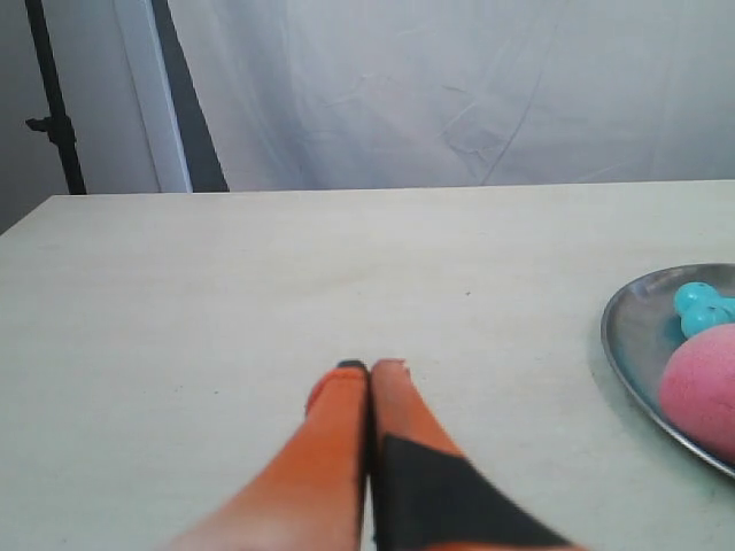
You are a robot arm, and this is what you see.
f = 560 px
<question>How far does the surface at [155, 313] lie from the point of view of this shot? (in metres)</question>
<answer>0.488 metres.</answer>
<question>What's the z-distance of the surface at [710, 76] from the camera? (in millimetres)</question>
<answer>736 millimetres.</answer>
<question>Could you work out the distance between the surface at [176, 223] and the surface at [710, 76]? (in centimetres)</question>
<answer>69.3 centimetres.</answer>
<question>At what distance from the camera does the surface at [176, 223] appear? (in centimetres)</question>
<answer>64.5 centimetres.</answer>
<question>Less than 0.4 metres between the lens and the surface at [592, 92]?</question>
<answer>No.</answer>
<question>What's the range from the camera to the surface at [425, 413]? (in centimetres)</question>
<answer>9.3 centimetres.</answer>
